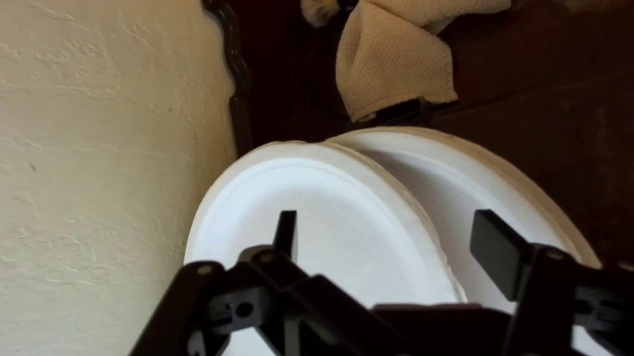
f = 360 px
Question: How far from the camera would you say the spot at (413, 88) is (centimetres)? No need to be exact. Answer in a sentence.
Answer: The depth is 38 centimeters.

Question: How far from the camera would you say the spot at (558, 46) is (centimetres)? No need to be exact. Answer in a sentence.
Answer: The depth is 33 centimeters.

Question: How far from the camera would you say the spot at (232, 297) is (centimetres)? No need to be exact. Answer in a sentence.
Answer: The depth is 11 centimeters.

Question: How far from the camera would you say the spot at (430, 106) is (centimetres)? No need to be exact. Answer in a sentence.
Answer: The depth is 38 centimeters.

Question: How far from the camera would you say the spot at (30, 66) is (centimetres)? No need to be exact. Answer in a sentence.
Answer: The depth is 29 centimeters.

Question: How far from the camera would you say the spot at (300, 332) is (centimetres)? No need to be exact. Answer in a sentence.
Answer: The depth is 10 centimeters.

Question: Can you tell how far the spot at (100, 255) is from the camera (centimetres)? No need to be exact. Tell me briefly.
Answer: Maybe 31 centimeters.

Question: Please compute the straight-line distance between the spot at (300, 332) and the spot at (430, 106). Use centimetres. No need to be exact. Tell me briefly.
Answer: Approximately 33 centimeters.

